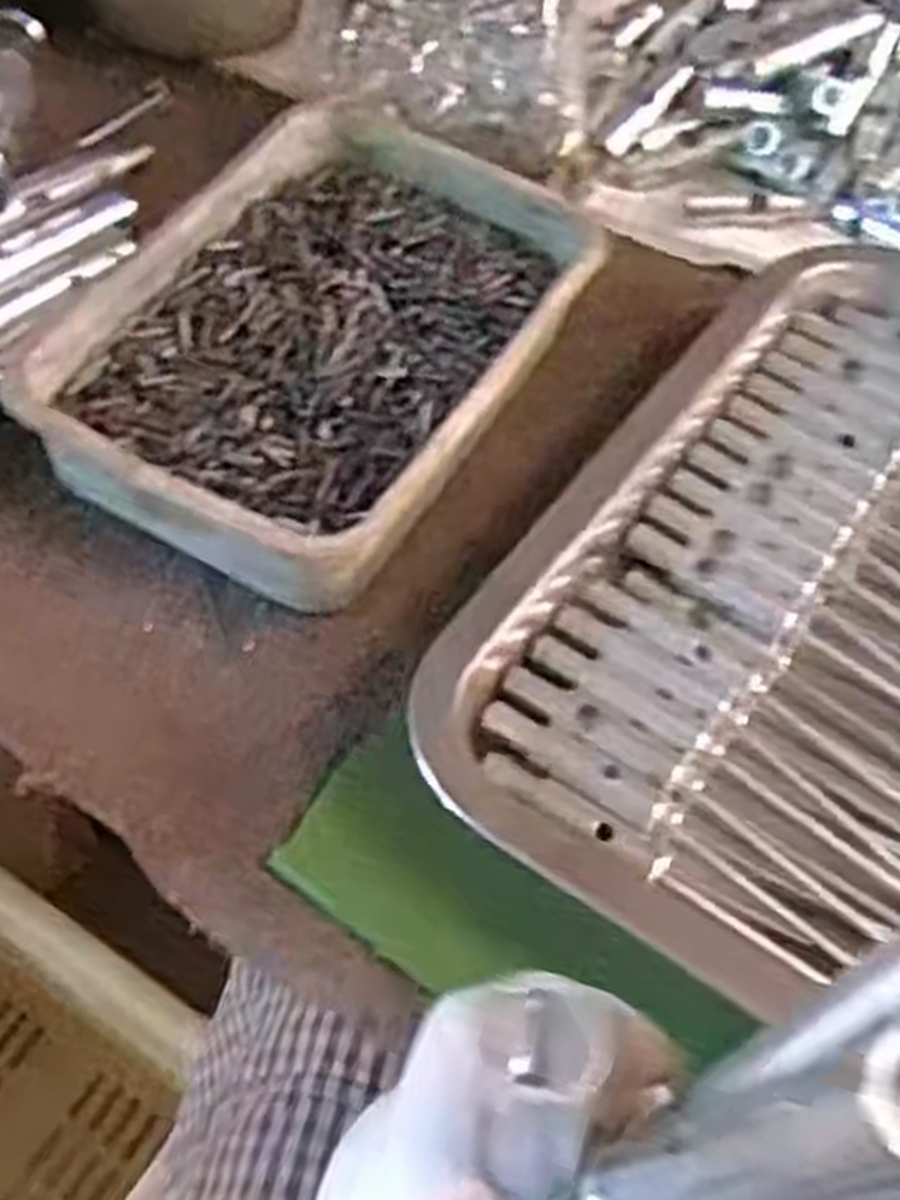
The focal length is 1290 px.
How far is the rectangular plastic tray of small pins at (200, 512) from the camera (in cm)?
41.4
